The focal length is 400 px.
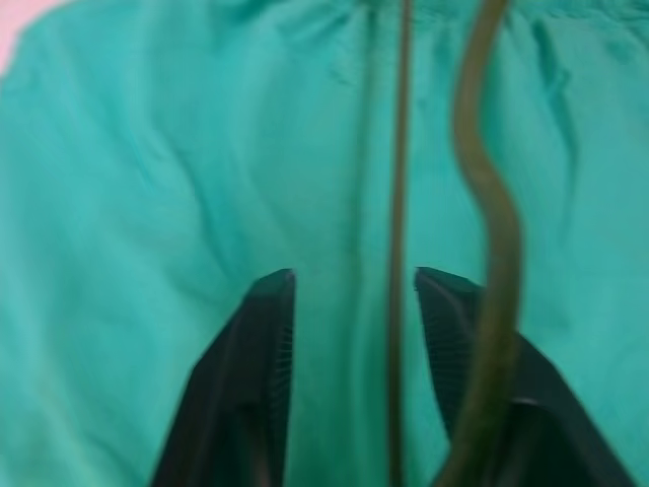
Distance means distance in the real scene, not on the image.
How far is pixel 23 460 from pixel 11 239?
92 millimetres

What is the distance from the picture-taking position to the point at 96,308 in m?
0.150

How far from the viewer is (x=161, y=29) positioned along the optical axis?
0.208 m

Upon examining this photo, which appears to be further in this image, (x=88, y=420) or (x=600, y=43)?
(x=600, y=43)

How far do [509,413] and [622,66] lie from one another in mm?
189

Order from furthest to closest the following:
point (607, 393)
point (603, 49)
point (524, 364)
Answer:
1. point (603, 49)
2. point (607, 393)
3. point (524, 364)

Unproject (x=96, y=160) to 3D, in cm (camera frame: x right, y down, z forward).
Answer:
(-10.5, -3.9, 18.2)

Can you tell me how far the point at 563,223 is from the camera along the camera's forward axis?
5.94 inches

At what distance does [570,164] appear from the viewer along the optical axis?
0.156 meters

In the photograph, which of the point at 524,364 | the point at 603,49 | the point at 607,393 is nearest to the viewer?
the point at 524,364

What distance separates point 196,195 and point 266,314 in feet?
0.349

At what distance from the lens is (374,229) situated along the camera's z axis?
0.157m

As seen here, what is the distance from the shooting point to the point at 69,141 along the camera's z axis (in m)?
0.190

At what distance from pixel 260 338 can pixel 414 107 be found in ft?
0.466

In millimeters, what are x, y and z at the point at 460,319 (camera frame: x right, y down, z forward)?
(26, 14, 75)

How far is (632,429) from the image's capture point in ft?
0.418

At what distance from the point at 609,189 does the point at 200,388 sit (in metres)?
0.163

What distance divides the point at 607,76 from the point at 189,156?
19.0 centimetres

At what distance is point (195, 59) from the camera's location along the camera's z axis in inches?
7.94

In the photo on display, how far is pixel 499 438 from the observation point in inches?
2.61

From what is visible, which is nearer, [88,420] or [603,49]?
[88,420]

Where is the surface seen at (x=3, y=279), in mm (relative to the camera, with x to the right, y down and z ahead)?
(-134, 14, 164)

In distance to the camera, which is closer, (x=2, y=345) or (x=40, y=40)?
(x=2, y=345)
